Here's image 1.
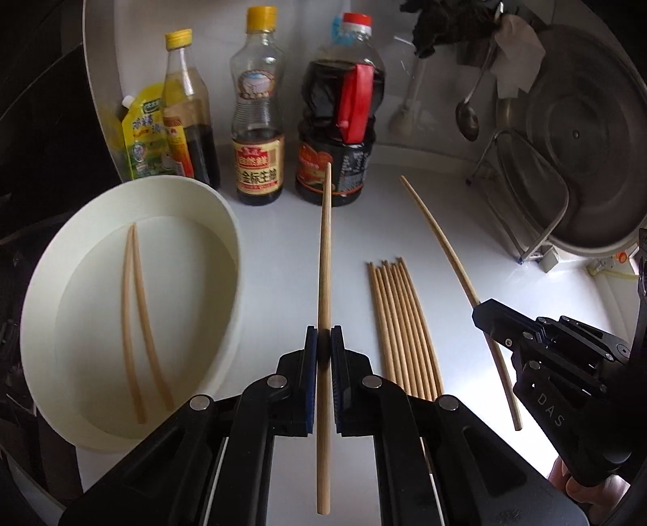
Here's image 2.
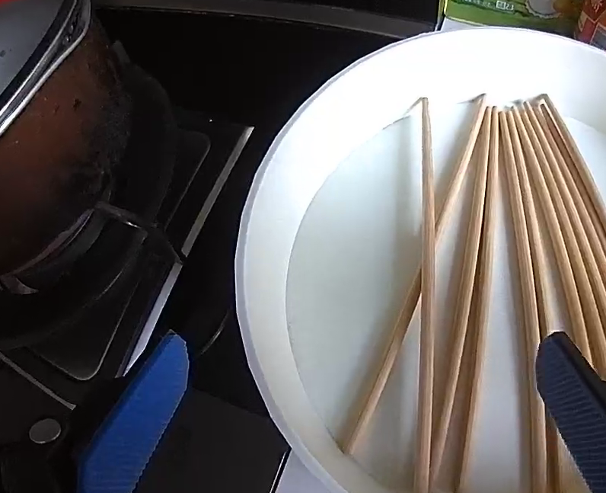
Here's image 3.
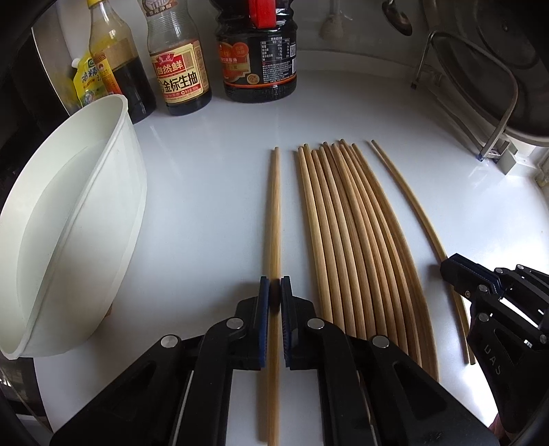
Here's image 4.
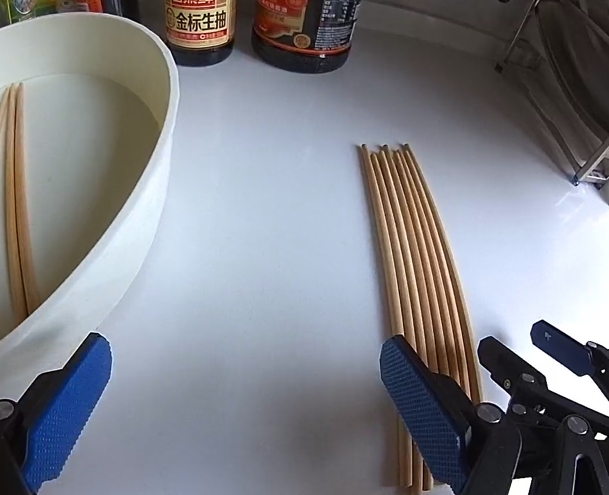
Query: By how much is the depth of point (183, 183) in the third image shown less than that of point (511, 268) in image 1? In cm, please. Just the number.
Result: 15.3
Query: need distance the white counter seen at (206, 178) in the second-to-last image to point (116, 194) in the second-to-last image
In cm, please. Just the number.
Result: 8.6
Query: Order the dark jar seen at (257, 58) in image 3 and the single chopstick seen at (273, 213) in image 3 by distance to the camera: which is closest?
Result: single chopstick
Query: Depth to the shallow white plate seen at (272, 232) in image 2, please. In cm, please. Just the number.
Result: 23.4
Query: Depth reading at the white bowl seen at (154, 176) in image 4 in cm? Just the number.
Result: 13.1
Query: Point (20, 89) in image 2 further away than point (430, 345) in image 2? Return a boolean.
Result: False
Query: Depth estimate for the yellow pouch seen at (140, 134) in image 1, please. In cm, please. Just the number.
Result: 27.5
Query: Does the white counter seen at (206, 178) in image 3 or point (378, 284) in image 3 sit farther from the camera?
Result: white counter seen at (206, 178) in image 3
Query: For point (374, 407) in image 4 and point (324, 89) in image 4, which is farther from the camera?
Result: point (324, 89) in image 4
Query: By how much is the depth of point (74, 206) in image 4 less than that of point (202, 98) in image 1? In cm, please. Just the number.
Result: 4.5
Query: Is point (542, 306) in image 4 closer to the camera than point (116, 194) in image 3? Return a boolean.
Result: False
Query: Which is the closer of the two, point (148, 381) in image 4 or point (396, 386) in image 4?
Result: point (396, 386) in image 4
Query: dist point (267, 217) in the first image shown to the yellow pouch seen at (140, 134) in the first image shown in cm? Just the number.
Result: 27.4
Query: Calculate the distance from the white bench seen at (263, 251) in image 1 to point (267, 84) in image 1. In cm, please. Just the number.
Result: 19.1
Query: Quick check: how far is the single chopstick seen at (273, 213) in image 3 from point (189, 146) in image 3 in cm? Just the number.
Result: 12.9
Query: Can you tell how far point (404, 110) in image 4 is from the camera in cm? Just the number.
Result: 31.9
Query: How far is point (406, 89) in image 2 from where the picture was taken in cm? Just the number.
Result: 27.5
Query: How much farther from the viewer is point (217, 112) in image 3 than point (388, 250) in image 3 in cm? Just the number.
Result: 9.4
